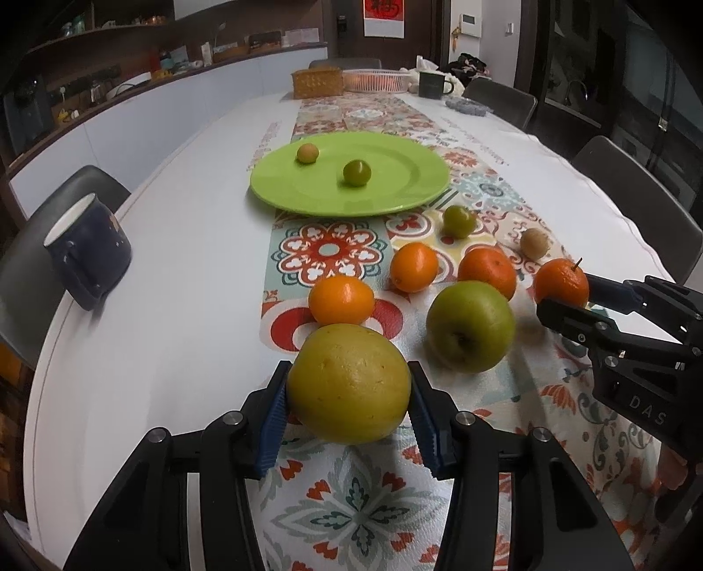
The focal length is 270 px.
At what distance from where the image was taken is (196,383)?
0.14 meters

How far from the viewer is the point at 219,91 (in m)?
1.30

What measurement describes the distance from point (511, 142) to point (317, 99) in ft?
1.85

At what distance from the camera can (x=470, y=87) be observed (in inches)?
27.88

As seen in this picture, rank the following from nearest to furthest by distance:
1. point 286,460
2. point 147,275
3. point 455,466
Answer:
point 455,466 < point 286,460 < point 147,275

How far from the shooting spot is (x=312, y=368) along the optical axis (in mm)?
90

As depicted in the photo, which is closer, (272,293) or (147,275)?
(272,293)

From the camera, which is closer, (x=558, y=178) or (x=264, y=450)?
(x=264, y=450)

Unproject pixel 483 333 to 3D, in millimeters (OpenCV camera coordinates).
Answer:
(64, 17, 116)

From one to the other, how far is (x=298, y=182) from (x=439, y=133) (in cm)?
31.4

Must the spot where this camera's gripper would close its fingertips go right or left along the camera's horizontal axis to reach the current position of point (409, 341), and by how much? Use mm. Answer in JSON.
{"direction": "right", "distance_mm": 37}

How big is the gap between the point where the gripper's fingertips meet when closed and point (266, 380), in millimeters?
51

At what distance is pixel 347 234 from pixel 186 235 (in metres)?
0.17

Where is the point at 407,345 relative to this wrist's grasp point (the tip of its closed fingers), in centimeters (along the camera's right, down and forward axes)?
(3.6, -0.6, 2.7)

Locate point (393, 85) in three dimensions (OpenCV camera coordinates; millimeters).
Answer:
(150, -711, 686)

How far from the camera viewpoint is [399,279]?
0.548 feet

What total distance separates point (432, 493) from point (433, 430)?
6.7 cm

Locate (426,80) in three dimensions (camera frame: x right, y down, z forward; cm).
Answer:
(25.3, -70.7, 63.7)

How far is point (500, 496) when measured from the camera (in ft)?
0.32

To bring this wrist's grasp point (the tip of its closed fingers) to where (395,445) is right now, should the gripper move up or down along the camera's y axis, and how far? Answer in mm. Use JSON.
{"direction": "down", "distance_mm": 40}

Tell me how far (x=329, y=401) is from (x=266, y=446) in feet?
0.09

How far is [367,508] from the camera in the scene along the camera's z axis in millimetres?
102

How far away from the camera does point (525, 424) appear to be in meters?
0.12

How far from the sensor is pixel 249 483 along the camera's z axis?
10.9 cm

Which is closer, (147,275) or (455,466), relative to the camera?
(455,466)

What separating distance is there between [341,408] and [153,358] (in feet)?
0.51

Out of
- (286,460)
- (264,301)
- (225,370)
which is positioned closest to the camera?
(286,460)
